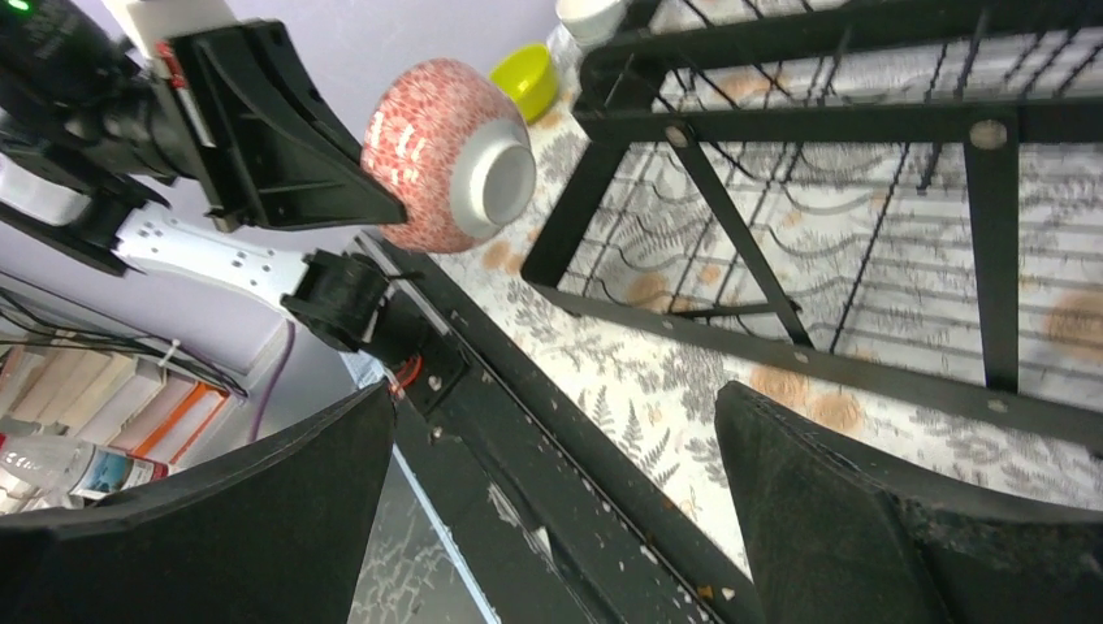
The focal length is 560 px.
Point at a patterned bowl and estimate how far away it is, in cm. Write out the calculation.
Pixel: (442, 150)
Opposite edges: (421, 63), (472, 247)
Apparent size = sqrt((472 - 421)^2 + (247 - 63)^2) = 191 px
Real size ≈ 10.3 cm
Distance from the camera = focal length * real size / apparent size = 560 * 10.3 / 191 = 30.2 cm
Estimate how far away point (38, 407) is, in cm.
75.0
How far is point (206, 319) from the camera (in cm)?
80.6
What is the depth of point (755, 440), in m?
0.118
